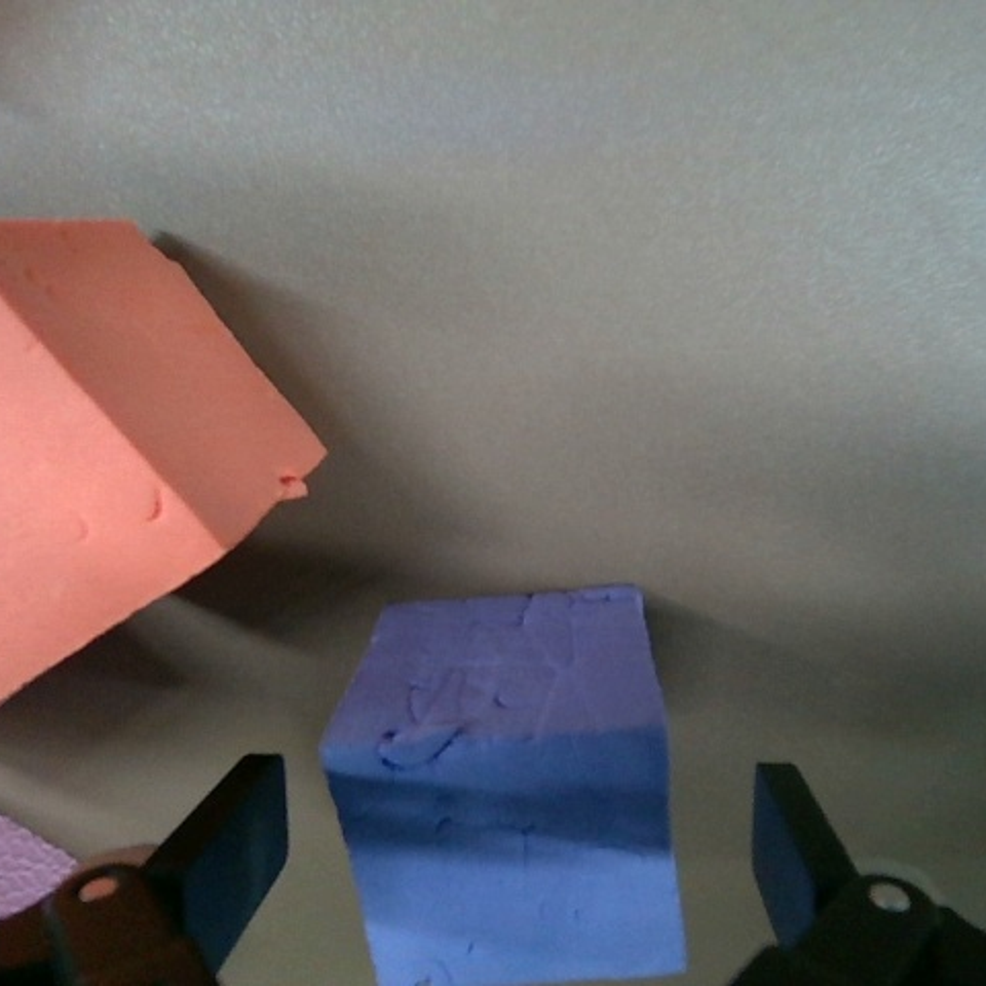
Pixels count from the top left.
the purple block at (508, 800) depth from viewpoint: 14 cm
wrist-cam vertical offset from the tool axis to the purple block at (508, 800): 1 cm up
